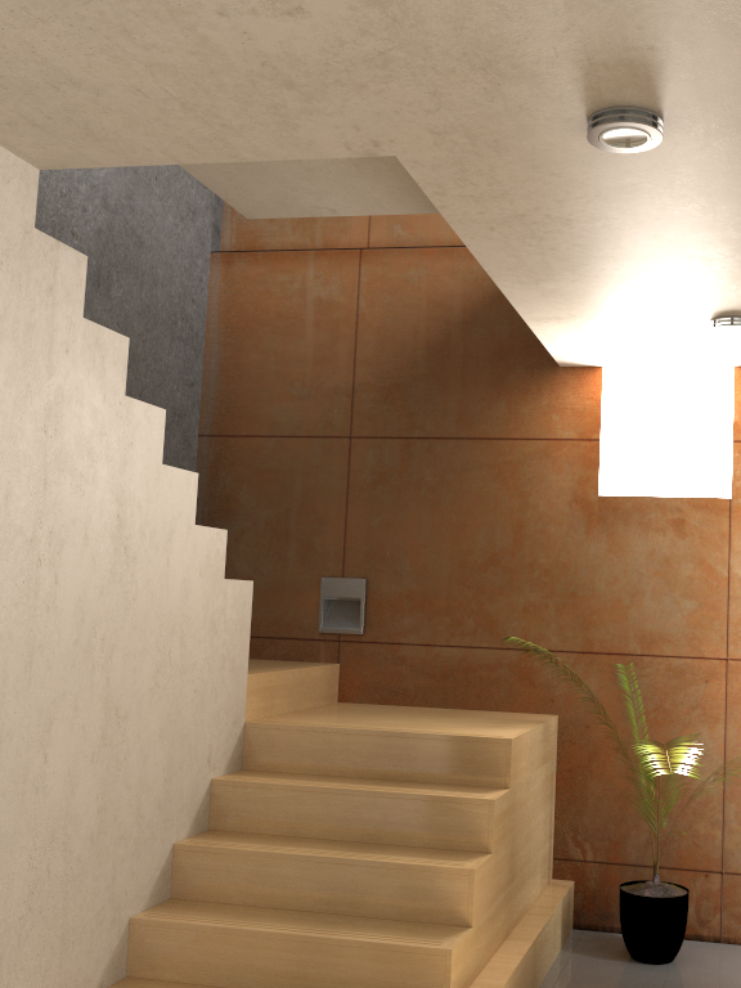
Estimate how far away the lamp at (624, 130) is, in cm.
262.2
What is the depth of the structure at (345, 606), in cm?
542.6
